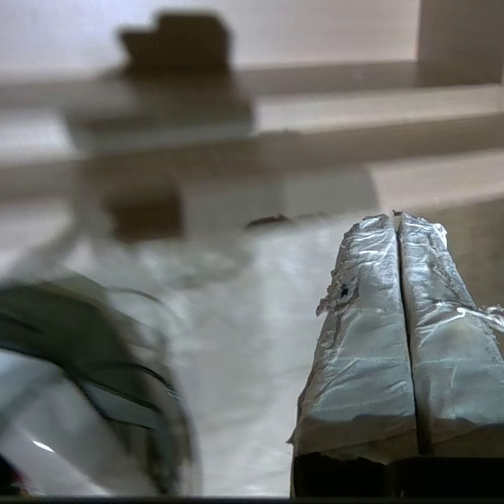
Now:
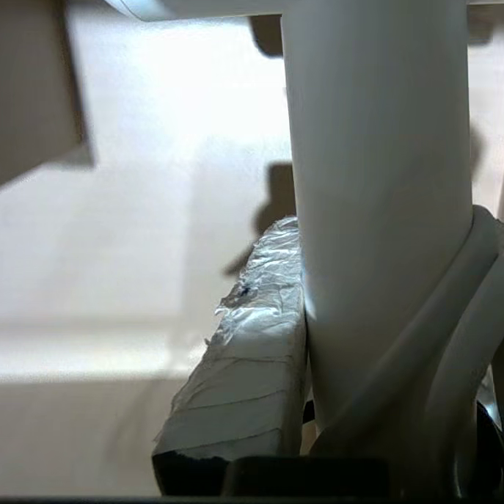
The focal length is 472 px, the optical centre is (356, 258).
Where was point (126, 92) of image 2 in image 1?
out of view
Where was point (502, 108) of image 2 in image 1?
out of view
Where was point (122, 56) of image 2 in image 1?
out of view
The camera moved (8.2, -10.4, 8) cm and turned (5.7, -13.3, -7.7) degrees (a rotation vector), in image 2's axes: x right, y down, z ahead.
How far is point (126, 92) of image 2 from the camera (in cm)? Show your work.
In image 1: out of view, so can't triangulate
Estimated depth ≈ 25.8 cm
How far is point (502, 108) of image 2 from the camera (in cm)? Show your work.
In image 1: out of view, so can't triangulate
Estimated depth ≈ 28.0 cm
